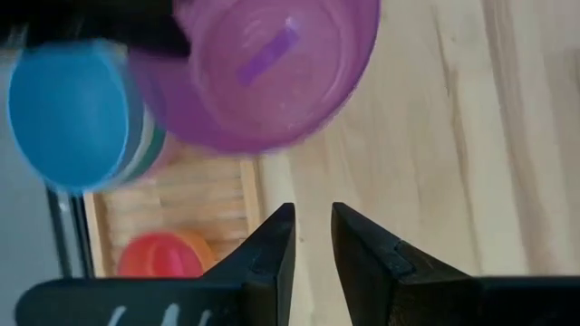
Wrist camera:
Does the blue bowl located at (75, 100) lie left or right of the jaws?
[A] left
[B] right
A
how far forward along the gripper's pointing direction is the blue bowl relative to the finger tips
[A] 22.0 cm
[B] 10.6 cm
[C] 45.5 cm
A
